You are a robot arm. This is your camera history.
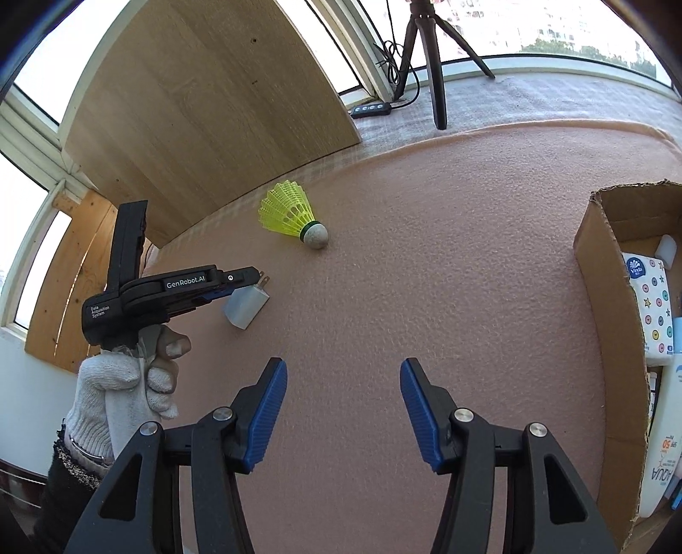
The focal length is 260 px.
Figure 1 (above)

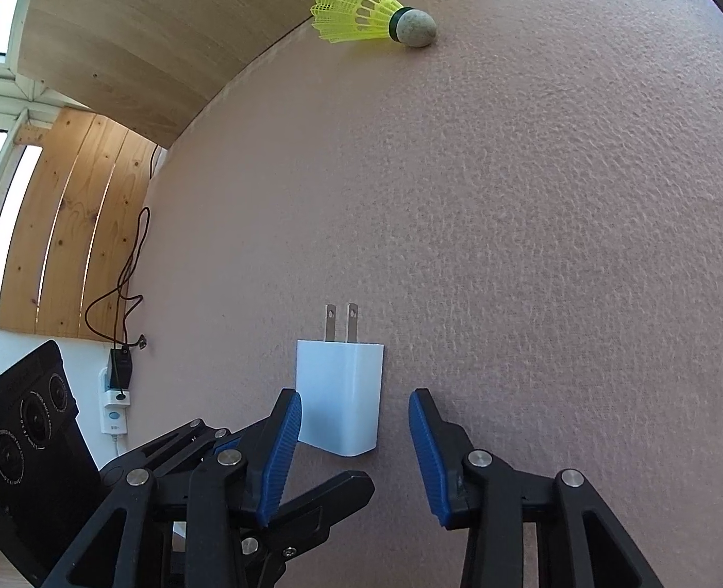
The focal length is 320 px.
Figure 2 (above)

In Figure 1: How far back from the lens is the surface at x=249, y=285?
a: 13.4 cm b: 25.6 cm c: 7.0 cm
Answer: b
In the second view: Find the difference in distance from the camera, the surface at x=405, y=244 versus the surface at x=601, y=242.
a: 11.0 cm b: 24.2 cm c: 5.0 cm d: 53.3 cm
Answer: c
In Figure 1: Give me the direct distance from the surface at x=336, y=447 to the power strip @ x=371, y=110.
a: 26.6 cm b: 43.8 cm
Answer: b
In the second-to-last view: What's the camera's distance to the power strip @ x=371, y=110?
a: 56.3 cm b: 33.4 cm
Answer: b
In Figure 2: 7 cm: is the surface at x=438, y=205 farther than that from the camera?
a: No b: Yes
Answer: b
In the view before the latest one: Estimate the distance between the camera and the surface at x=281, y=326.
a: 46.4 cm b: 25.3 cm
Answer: b
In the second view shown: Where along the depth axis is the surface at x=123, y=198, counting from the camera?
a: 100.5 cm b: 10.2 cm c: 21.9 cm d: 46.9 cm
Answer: d
